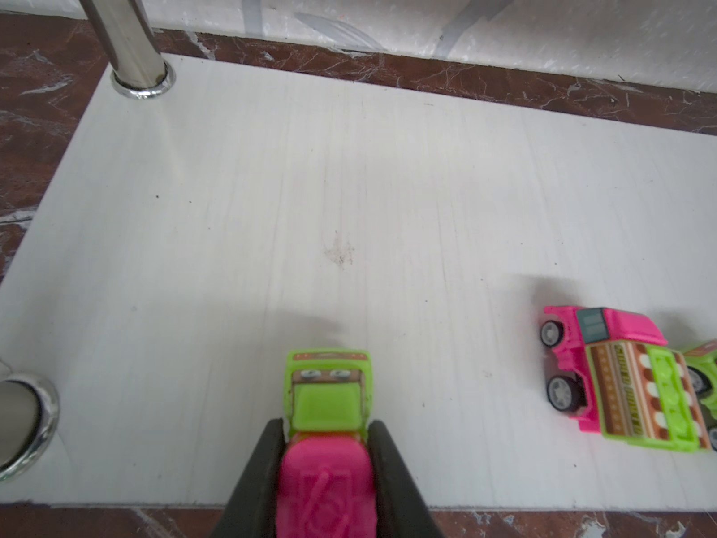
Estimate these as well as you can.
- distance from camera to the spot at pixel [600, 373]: 0.11 meters
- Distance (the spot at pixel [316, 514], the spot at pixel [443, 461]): 0.06 meters
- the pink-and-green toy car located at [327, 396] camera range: 0.09 meters
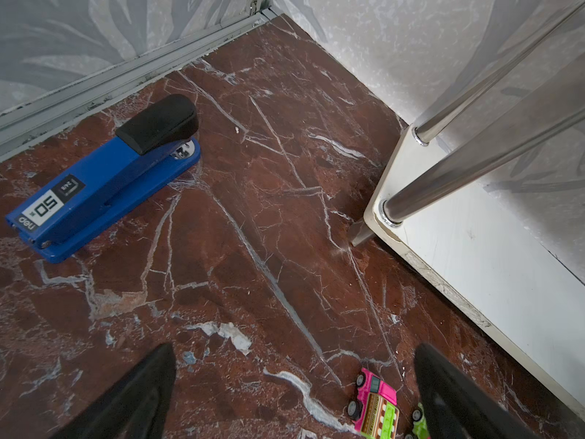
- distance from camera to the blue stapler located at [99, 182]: 0.18 meters
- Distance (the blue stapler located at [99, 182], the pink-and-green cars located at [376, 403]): 0.27 meters
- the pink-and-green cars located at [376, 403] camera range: 0.21 meters
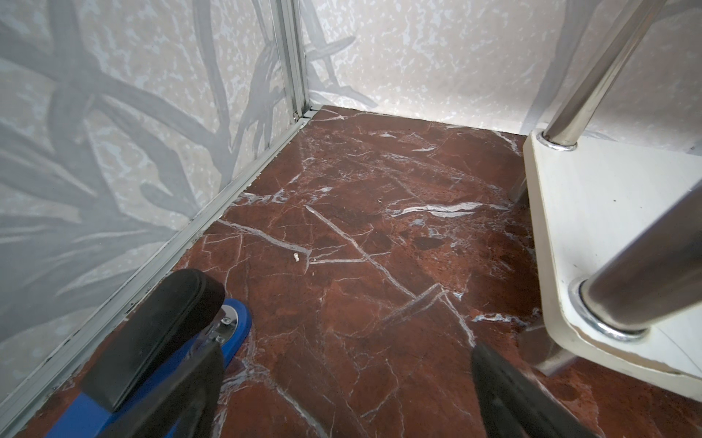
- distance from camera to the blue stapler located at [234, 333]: 0.17 meters
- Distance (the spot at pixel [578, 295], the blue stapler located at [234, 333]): 0.20 meters
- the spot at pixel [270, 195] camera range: 0.28 meters
